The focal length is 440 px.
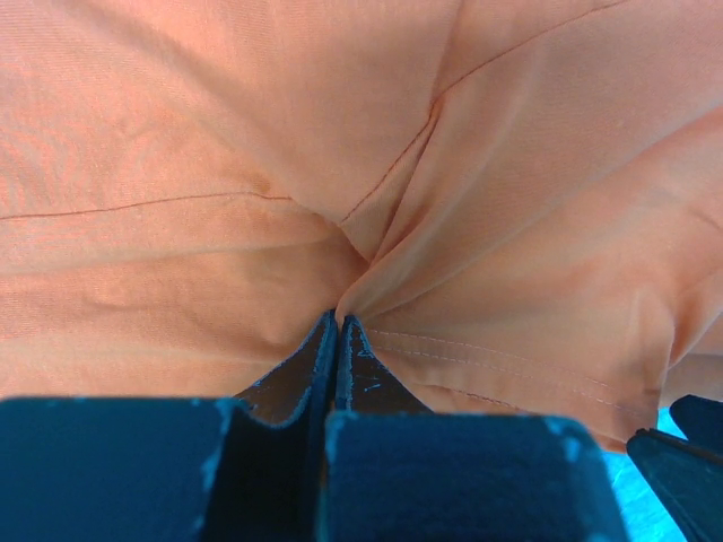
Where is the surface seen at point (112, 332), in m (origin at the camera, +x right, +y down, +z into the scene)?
(-0.076, 0.018, 0.134)

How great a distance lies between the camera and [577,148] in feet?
0.43

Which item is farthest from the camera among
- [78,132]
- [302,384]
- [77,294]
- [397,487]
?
[77,294]

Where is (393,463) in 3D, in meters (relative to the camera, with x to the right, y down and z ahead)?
(0.002, 0.013, 0.031)

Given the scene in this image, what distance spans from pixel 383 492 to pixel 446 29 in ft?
0.38

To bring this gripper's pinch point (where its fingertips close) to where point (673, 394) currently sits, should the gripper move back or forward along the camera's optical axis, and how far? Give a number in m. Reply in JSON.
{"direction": "forward", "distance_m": 0.043}

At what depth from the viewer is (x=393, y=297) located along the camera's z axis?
0.14 meters

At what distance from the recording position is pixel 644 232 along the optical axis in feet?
0.51

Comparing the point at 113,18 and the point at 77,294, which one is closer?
the point at 113,18

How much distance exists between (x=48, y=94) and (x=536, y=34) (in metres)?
0.13

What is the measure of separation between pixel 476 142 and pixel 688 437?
0.488ft

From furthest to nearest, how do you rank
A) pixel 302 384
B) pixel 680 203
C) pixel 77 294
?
pixel 680 203, pixel 77 294, pixel 302 384

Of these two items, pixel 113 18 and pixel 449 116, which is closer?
pixel 113 18

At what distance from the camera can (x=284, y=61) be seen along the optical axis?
0.11 m

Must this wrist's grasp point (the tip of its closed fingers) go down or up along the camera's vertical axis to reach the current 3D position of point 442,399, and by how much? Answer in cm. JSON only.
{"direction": "down", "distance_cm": 2.7}

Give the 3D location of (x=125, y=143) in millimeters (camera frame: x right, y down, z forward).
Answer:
(-59, -33, 112)

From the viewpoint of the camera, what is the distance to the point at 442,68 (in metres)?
0.12

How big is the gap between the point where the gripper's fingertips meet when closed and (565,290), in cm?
7.9

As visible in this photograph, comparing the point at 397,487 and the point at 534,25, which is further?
the point at 534,25

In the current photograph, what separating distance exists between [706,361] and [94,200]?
0.24m

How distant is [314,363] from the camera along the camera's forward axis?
10.1 cm

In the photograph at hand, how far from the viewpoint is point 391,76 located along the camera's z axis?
0.12 meters

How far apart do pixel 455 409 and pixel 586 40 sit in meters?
0.12

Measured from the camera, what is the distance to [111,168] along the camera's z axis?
11.2cm

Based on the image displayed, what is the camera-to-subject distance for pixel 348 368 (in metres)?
0.10

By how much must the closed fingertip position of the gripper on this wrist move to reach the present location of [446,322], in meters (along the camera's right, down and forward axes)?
(0.036, -0.001, 0.003)

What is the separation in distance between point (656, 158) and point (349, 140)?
3.98 inches
